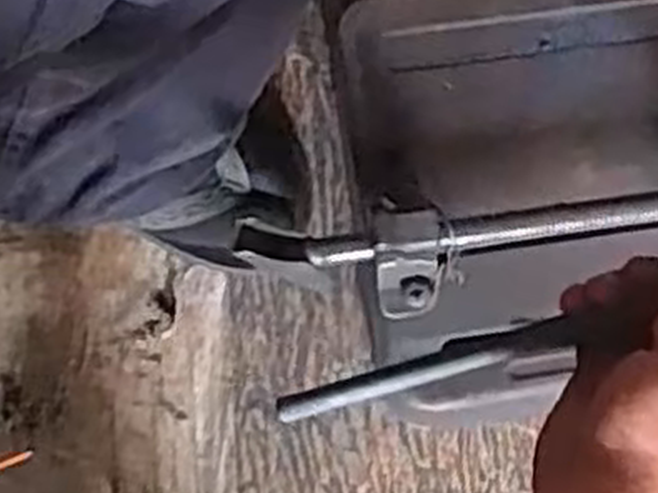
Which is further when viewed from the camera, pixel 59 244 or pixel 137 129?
pixel 59 244

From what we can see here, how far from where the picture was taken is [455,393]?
24.97 inches

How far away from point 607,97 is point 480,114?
0.077 m

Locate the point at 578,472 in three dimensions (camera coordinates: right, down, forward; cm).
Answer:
(9.3, 8.4, 41.5)

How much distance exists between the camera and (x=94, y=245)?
70.9 centimetres

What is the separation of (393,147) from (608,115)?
0.427 ft

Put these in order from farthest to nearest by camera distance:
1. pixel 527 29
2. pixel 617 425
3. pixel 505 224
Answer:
pixel 527 29
pixel 505 224
pixel 617 425

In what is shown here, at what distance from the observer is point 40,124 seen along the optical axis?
587mm

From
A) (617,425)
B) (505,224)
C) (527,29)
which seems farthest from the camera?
(527,29)

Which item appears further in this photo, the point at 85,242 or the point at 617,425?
the point at 85,242

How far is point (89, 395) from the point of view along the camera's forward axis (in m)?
0.697

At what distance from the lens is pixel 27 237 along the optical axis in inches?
28.06

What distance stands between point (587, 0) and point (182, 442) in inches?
14.39

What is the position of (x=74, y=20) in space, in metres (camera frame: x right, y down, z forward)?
(-0.090, -0.080, 0.405)

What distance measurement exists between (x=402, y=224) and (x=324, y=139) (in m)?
0.162

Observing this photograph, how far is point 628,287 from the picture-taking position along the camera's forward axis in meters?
0.461

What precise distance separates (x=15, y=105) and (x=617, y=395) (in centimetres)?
32.9

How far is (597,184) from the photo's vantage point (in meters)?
0.642

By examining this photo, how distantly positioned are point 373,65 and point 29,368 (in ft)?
0.912

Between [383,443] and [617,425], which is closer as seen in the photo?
[617,425]

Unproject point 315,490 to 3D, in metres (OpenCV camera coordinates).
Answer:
(-0.007, 0.148, 0.690)

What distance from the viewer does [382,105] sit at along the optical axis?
67.0 centimetres

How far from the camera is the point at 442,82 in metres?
0.672
